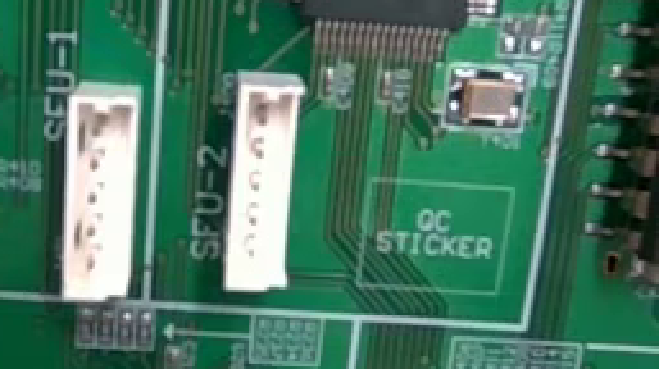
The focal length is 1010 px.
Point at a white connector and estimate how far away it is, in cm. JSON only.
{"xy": [265, 126], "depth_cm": 6.0}
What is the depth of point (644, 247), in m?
0.061
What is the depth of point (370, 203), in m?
0.064
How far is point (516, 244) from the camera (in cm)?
6.4
